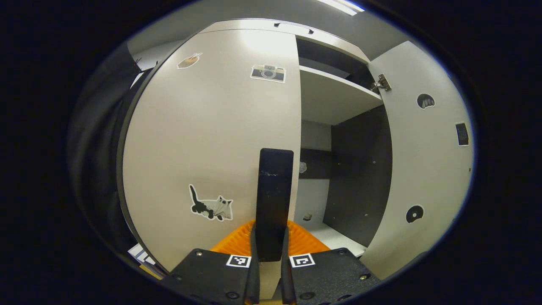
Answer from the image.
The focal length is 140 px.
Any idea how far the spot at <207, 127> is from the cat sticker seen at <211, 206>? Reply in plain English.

A straight line from the spot at <207, 127> to the cat sticker seen at <211, 206> would be 10.1 centimeters long.

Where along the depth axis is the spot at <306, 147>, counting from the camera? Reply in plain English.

From the lens, the spot at <306, 147> is about 46.2 centimeters away.

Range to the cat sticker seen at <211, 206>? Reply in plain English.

The scene depth at the cat sticker seen at <211, 206> is 13.1 centimeters.

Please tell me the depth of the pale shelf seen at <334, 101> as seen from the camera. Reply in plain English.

The pale shelf seen at <334, 101> appears at a camera distance of 29.1 centimeters.

